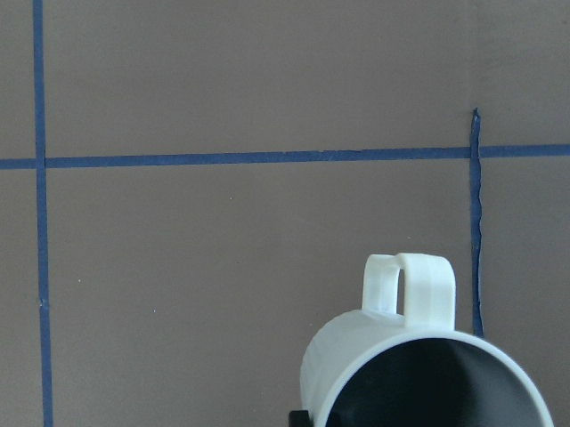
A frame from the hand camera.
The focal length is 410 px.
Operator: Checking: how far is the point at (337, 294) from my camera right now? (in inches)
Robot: 14.8 in.
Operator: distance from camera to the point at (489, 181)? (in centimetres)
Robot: 36.3 cm.
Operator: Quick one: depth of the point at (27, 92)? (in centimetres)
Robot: 39.8 cm.
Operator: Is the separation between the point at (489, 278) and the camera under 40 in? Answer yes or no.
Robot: Yes.
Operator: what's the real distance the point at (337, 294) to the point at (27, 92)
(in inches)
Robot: 13.9 in.
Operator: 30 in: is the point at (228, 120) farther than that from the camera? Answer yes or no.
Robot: No.
